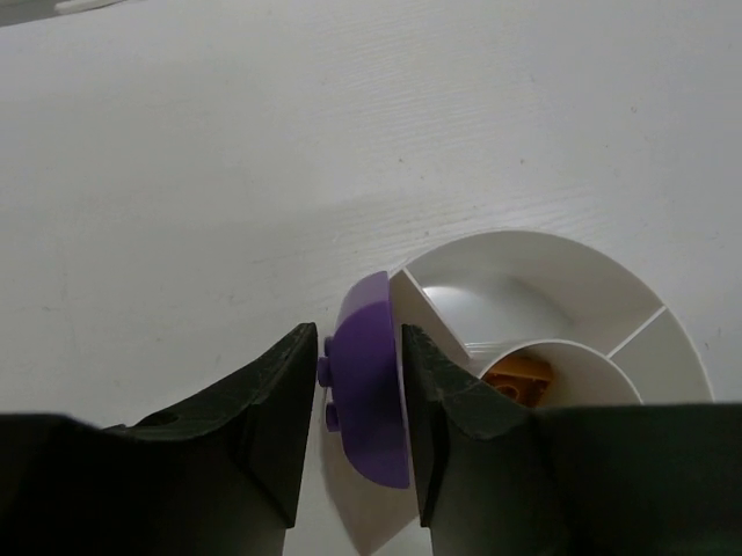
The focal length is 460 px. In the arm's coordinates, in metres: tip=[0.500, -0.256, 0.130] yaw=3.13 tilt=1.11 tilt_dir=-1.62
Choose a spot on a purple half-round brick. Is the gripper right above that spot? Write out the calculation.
Purple half-round brick: at (371, 382)
Spot straight below the gripper: (356, 333)
Offset right in the picture ≈ 0.004 m
Offset up in the picture ≈ -0.016 m
Picture right, in the arm's axes = (cos(yaw), sin(yaw)) = (cos(3.13), sin(3.13)) = (-1.000, 0.012)
Picture up, in the arm's axes = (-sin(yaw), cos(yaw)) = (-0.012, -1.000)
Move = offset right · picture right + offset up · picture up = 0.004 · (-1.000, 0.012) + (-0.016) · (-0.012, -1.000) = (-0.004, 0.016) m
Goal = tip + move = (0.500, -0.256) + (-0.004, 0.016) = (0.496, -0.240) m
Length of the move = √((-0.004)² + 0.016²) = 0.016 m
Lined up (within 0.02 m)? 0.016 < 0.02, so yes
